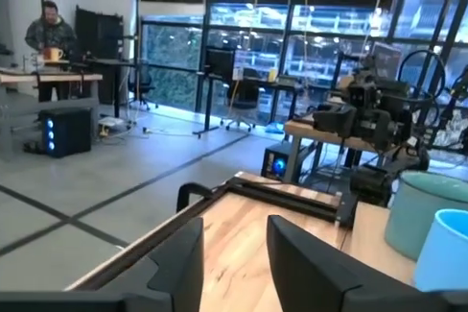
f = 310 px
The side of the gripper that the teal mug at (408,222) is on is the right.
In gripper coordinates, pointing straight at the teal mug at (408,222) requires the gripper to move down.
